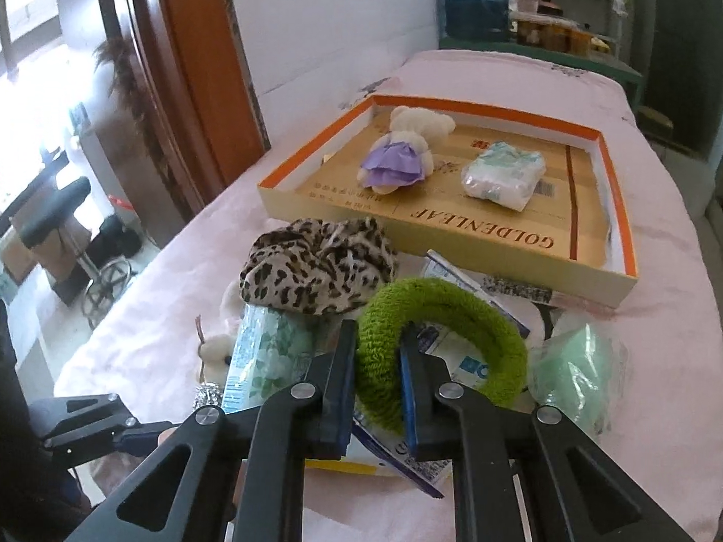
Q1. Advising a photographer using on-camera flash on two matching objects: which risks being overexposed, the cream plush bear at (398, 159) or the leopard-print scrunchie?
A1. the leopard-print scrunchie

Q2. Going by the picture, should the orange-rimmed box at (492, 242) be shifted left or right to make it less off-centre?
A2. left

